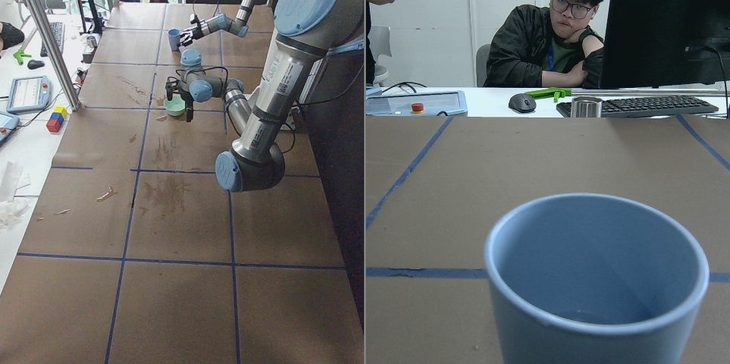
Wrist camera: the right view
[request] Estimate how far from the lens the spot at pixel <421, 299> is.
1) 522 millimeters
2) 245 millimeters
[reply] 2
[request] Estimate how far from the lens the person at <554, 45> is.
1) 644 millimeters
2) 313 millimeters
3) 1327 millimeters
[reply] 3
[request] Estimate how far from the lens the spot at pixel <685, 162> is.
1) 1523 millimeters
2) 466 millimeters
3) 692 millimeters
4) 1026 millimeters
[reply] 2
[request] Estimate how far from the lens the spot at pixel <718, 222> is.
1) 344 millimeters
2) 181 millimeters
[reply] 1
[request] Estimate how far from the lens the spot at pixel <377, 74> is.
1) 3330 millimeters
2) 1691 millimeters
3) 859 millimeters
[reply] 2
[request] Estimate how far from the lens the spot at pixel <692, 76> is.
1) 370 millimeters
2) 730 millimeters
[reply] 2
